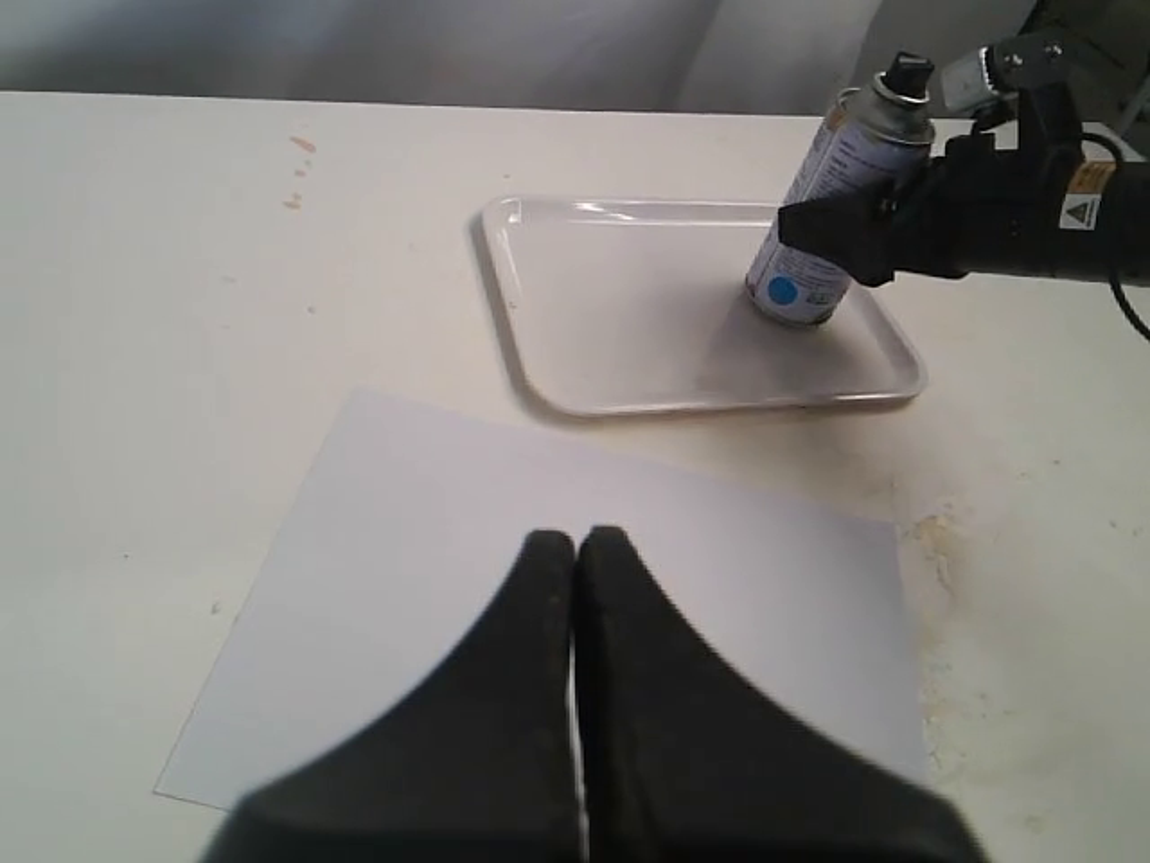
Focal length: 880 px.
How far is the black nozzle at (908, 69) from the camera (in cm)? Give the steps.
Physical span: about 2.2 cm
Opposite edges: (901, 95), (914, 54)
Span in the image = sqrt((914 - 901)^2 + (95 - 54)^2) = 43 px
Depth = focal length * physical span / span in the image = 880 * 2.2 / 43 = 45.0 cm
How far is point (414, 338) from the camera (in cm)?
49.8
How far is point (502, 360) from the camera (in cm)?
50.2
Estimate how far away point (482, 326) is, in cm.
51.8
